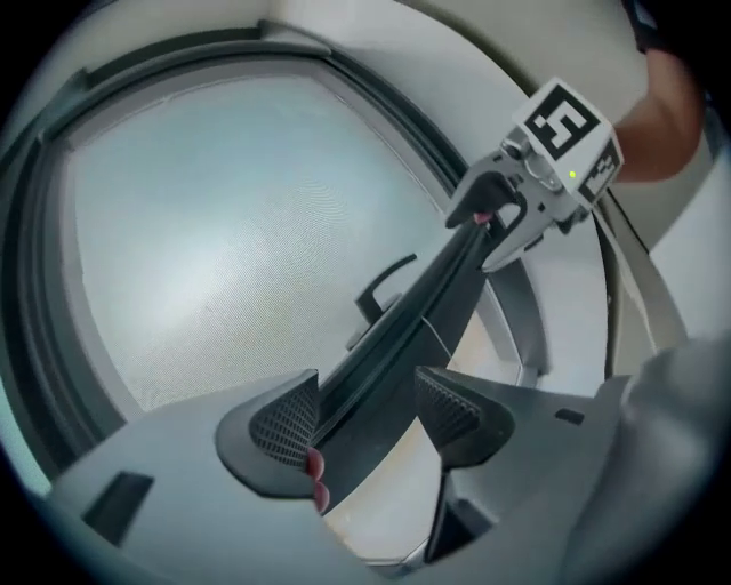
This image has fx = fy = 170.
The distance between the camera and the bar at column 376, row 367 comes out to 18.6 cm.
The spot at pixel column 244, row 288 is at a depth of 18.6 cm.
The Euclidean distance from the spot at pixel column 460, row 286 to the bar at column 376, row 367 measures 21.1 cm.
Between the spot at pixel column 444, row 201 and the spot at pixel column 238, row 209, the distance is 46.8 cm.
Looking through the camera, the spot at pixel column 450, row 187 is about 38.5 cm away.
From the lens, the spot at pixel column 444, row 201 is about 41.5 cm away.
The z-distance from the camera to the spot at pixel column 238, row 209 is 19.4 cm.
